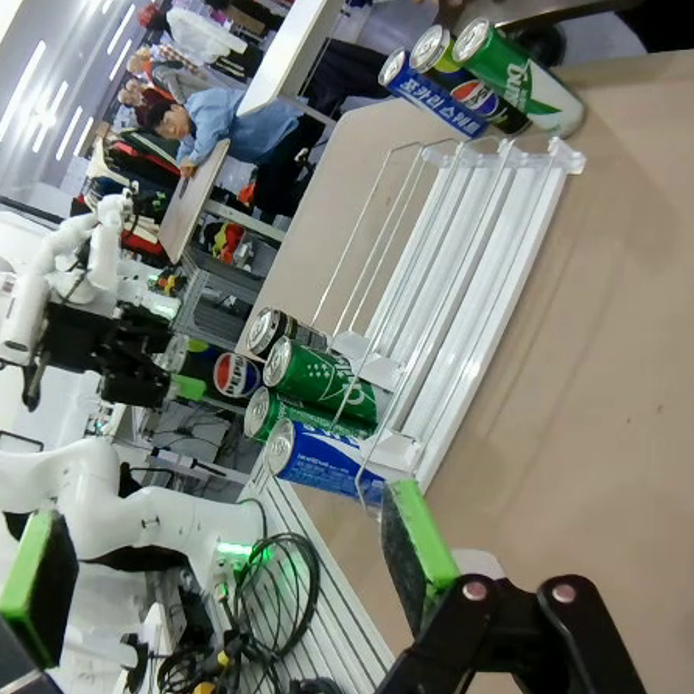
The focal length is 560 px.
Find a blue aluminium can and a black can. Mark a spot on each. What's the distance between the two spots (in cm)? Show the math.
Blue aluminium can: pixel (399, 78), depth ≈ 55.6 cm
Black can: pixel (271, 324), depth ≈ 59.0 cm
Gap in the image plane ≈ 30.6 cm
Depth gap = 59.0 − 55.6 = 3.4 cm
Distance = √(gap in the image plane² + depth gap²) = √(30.6² + 3.4²) = 30.8 cm
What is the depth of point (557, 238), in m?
0.442
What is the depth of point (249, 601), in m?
1.003
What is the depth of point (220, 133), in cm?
264.6
